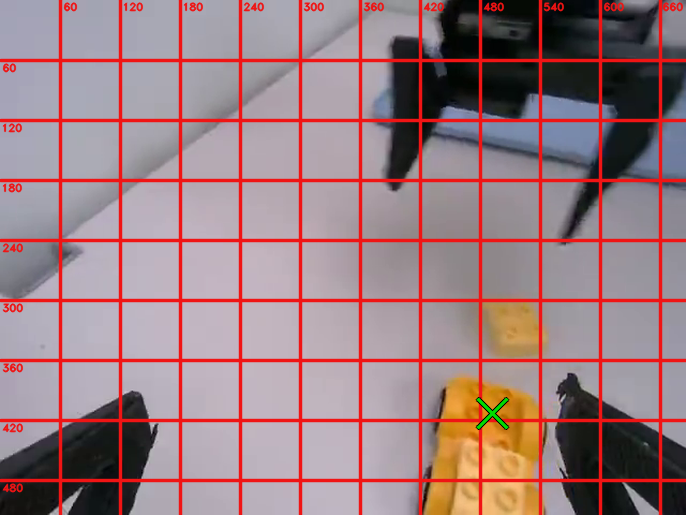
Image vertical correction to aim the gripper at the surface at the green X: down
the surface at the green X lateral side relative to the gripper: right
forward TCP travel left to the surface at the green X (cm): 11.1
